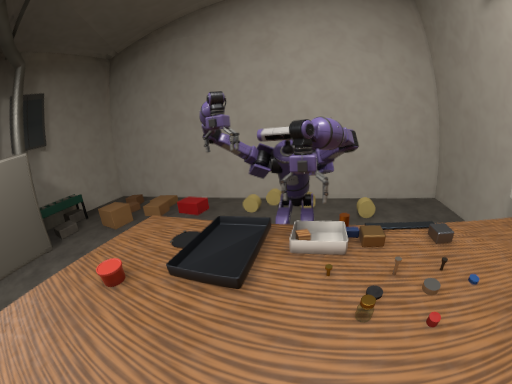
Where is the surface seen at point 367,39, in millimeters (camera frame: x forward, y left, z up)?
(2530, -1975, 2702)

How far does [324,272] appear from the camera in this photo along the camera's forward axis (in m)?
0.560

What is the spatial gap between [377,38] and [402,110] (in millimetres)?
1397

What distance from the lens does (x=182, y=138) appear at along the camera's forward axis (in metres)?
4.191

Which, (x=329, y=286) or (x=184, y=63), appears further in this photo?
(x=184, y=63)

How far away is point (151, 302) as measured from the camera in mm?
472

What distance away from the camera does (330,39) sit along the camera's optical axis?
2.747 meters

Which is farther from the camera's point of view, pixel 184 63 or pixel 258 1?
pixel 184 63

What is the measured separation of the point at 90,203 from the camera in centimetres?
427.3

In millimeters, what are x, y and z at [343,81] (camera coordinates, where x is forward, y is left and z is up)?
(2939, -1503, 1898)

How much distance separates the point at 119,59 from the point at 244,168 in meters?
5.049

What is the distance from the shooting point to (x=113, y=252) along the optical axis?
2.420 feet

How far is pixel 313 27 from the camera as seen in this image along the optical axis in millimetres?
2753

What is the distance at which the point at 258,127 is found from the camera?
3.642 m

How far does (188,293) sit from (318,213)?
108.24 inches

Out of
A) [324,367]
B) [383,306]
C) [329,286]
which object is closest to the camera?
[324,367]

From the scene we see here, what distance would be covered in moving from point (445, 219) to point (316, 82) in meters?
3.075

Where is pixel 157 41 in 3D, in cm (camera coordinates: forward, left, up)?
(365.9, 242.1, 369.9)

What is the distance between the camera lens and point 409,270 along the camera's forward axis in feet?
1.552

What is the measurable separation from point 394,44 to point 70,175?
7616mm

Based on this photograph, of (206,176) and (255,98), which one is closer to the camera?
(255,98)

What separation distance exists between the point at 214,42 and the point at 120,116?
3.361 meters

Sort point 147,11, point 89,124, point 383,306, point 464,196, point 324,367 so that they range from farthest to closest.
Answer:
point 89,124 > point 147,11 > point 464,196 > point 383,306 > point 324,367
